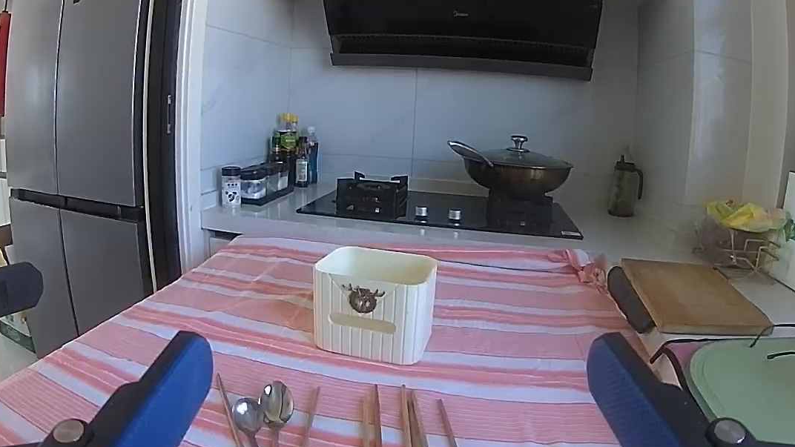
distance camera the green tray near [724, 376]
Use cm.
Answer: 41.1
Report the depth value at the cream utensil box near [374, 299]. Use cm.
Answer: 59.3
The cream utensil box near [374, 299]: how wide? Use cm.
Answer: 16.5
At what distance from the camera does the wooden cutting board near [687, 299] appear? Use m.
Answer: 0.636
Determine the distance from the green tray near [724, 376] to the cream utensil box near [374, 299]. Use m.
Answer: 0.466
